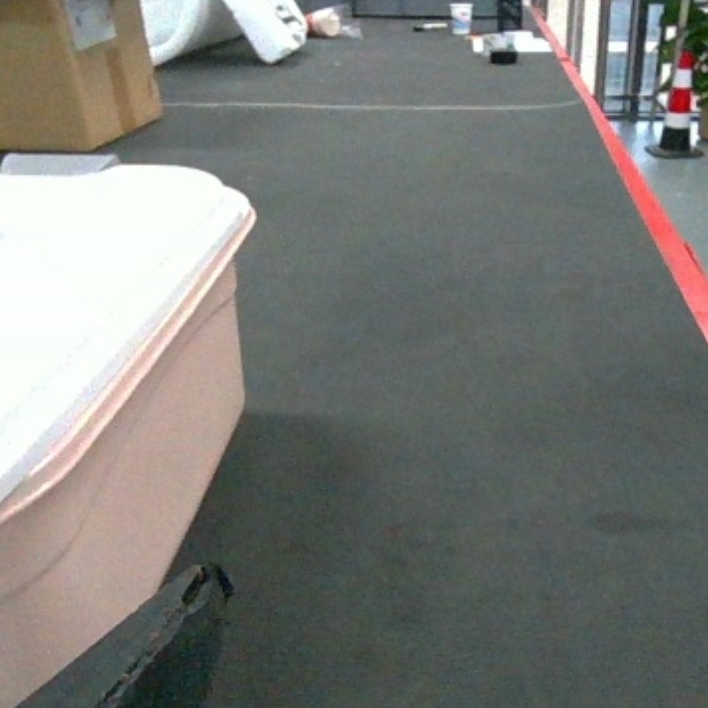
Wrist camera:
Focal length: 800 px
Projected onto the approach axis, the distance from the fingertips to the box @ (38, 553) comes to 12 centimeters.
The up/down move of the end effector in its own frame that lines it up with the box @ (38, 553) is 10 centimeters down.
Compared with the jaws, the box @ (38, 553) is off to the left.
